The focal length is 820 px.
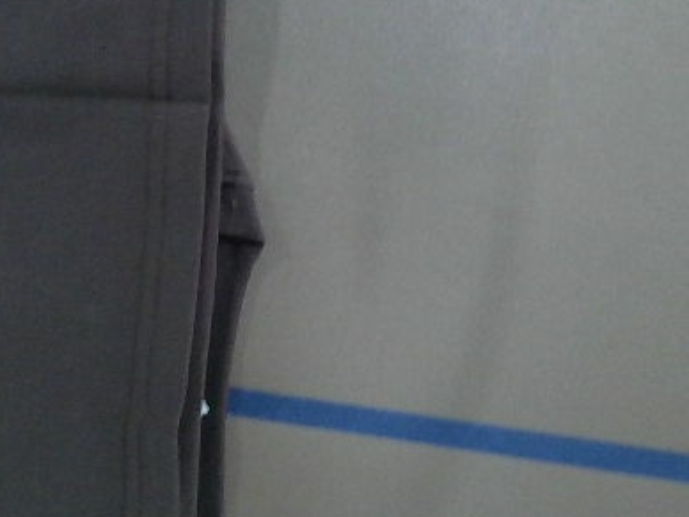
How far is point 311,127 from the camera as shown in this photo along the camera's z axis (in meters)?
0.280

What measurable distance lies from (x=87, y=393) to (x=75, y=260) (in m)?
0.045

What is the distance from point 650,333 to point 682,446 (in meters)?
0.039

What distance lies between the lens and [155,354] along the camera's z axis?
26.8 cm

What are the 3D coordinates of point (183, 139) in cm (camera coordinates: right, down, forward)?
(-5.4, -4.0, 27.1)

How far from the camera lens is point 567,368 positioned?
11.18 inches

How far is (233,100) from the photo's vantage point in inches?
10.91

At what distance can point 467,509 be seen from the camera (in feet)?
0.924

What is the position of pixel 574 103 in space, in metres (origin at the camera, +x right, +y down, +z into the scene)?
(0.077, -0.052, 0.285)

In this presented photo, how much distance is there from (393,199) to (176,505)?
12.5 centimetres

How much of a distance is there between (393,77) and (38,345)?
15.0 centimetres

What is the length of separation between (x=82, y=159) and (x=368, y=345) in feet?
0.378

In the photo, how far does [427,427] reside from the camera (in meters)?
0.281

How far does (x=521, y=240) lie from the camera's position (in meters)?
0.284

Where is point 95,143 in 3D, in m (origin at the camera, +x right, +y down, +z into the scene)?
(-0.084, -0.039, 0.270)

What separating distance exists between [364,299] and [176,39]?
0.109 metres

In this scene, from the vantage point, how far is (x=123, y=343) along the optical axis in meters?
0.268

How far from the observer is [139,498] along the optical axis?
0.269 meters
